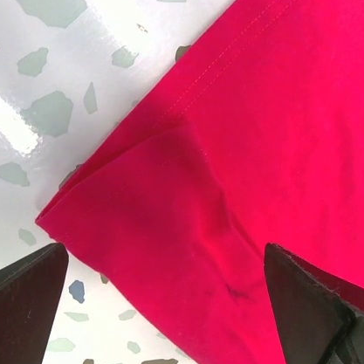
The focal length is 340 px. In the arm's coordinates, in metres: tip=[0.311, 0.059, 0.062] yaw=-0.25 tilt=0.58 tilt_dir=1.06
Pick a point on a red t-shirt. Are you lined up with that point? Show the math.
Red t-shirt: pixel (186, 218)
Spot straight below the gripper: (153, 212)
Gap right in the picture ≈ 0.019 m
Gap up in the picture ≈ -0.005 m
Picture right, in the arm's axes = (cos(yaw), sin(yaw)) = (cos(-0.25), sin(-0.25)) = (0.969, -0.247)
Picture up, in the arm's axes = (-sin(yaw), cos(yaw)) = (0.247, 0.969)
Move = gap right · picture right + gap up · picture up = 0.019 · (0.969, -0.247) + (-0.005) · (0.247, 0.969) = (0.017, -0.010) m
New position = tip + move = (0.311, 0.059) + (0.017, -0.010) = (0.328, 0.049) m
Length of the move = √(0.017² + (-0.010)²) = 0.01972 m
Lined up (within 0.02 m)? 0.01972 < 0.02, so yes
